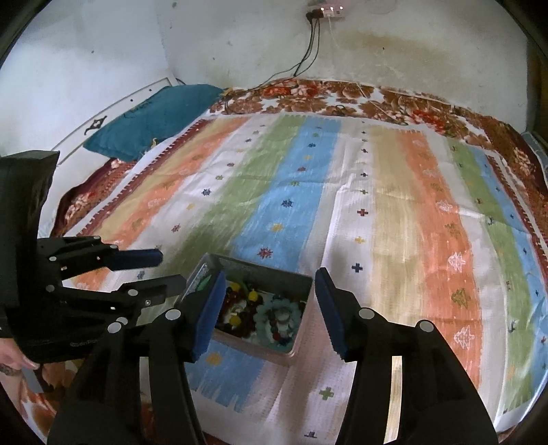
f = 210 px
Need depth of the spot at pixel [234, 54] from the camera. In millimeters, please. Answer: Approx. 819 mm
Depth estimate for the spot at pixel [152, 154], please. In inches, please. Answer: Approx. 25.8 in
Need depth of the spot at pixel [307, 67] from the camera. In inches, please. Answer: Approx. 30.8 in
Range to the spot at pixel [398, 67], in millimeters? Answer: Approx. 612 mm
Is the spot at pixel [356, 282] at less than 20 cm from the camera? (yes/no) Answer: No
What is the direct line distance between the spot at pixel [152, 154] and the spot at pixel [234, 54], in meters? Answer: Approx. 0.692 m
